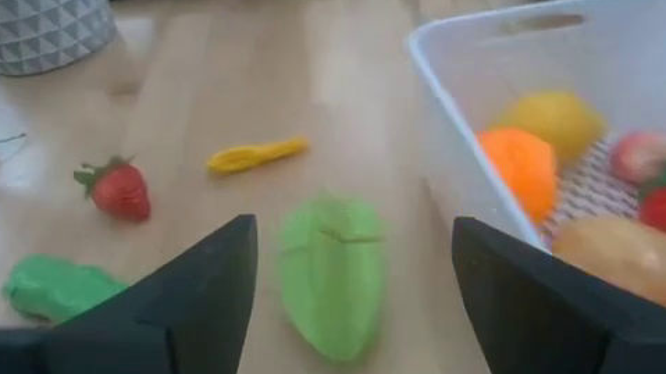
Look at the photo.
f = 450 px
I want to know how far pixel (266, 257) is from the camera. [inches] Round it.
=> It's 10 in away.
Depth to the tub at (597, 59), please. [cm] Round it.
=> The tub at (597, 59) sits about 26 cm away.
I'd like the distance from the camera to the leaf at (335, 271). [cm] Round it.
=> I'd say 20 cm.
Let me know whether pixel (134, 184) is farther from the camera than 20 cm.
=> yep
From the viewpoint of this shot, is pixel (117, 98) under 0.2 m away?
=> nope
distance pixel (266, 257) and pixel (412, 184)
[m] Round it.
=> Around 0.10 m.
